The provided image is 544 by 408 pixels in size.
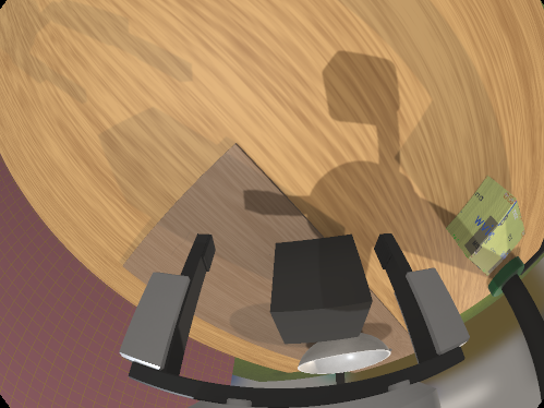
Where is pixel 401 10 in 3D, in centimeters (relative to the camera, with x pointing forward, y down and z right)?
(6.7, -11.4, 7.6)

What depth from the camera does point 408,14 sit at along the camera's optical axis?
0.067 metres

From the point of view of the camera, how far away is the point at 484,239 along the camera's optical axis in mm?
103

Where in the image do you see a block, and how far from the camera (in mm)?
(318, 290), 118 mm

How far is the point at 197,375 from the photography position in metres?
0.473

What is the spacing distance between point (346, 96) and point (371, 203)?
0.255 feet

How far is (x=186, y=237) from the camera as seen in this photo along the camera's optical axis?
0.549 feet

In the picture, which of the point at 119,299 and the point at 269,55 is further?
the point at 119,299

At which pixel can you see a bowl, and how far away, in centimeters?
(343, 360), 28.8 centimeters

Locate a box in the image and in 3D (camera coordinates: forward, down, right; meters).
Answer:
(488, 226), at (0.102, 0.019, 0.176)

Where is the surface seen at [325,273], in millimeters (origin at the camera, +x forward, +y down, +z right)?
(128, 45, 35)

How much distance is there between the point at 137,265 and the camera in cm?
20.3

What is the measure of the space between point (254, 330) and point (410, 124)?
0.303 metres

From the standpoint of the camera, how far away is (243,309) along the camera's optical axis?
0.228m

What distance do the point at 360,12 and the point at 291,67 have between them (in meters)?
0.055

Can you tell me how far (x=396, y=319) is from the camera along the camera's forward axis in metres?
0.245

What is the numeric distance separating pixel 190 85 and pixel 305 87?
68 millimetres

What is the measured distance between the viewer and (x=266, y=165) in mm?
131

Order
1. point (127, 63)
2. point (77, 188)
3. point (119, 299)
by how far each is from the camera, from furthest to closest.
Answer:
point (119, 299), point (77, 188), point (127, 63)

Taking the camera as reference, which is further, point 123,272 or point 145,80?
point 123,272
